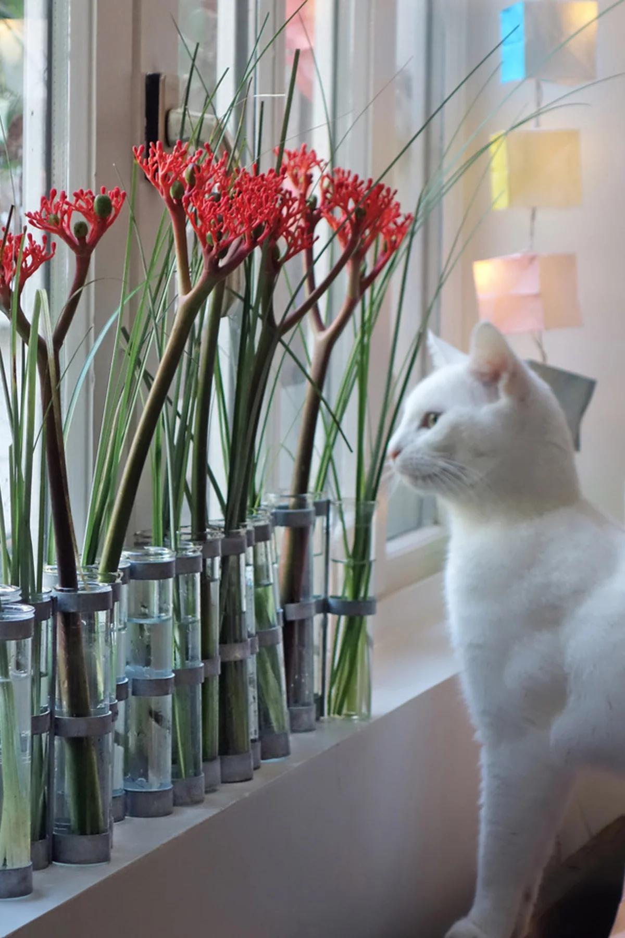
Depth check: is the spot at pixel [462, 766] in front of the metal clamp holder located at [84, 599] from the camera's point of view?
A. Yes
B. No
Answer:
B.
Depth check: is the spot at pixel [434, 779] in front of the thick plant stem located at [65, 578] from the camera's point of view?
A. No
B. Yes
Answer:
A.
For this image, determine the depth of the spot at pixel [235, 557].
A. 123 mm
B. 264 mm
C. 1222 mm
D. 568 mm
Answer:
C.
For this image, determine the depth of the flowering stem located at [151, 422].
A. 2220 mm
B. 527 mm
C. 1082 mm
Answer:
C.
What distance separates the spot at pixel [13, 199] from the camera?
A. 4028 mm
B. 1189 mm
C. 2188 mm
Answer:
B.
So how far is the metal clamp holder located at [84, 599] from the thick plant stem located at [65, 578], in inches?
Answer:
0.7 in
